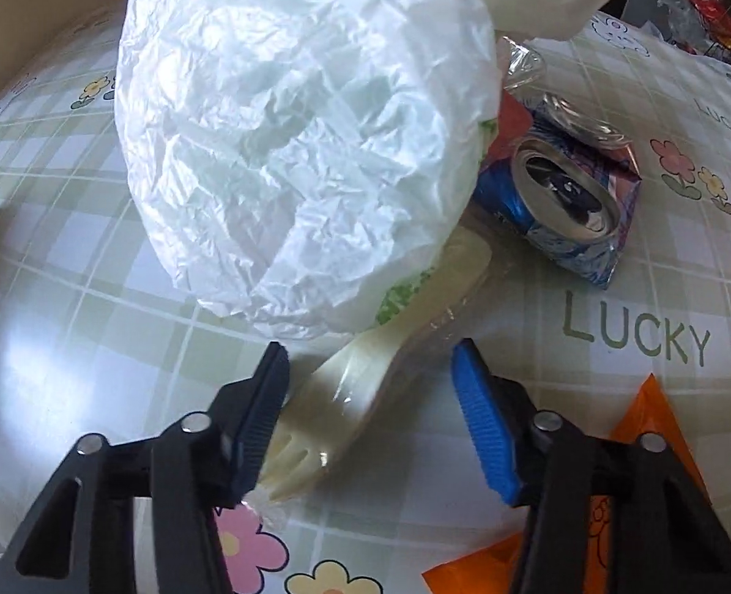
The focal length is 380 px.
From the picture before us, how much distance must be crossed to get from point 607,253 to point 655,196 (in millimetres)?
95

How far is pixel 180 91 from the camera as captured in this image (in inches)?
2.64

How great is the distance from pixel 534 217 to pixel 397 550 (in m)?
0.122

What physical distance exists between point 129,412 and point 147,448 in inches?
2.71

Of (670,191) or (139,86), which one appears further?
(670,191)

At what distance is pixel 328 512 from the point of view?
110mm

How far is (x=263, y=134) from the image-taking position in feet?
0.211

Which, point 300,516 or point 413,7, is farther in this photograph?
point 300,516

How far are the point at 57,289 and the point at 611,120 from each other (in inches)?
13.56

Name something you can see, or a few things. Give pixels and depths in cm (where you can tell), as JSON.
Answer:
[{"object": "crushed drink can", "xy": [567, 196], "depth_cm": 12.6}, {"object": "crumpled white plastic bag", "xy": [310, 98], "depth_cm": 5.8}, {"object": "orange wrapper", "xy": [493, 588]}, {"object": "tabletop", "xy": [677, 392], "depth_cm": 12.0}, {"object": "pale plastic spork", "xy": [347, 404], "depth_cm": 11.1}]

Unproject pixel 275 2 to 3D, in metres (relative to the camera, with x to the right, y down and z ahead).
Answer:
(-0.017, -0.052, 0.051)

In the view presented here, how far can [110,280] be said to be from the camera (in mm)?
146

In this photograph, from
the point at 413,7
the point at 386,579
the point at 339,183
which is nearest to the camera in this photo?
the point at 413,7

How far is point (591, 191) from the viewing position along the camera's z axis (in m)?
0.131

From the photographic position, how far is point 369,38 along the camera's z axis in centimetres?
4.8

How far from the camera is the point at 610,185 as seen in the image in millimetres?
154

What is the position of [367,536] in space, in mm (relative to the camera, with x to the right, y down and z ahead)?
(0, 80, 107)

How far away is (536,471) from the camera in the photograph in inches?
2.72
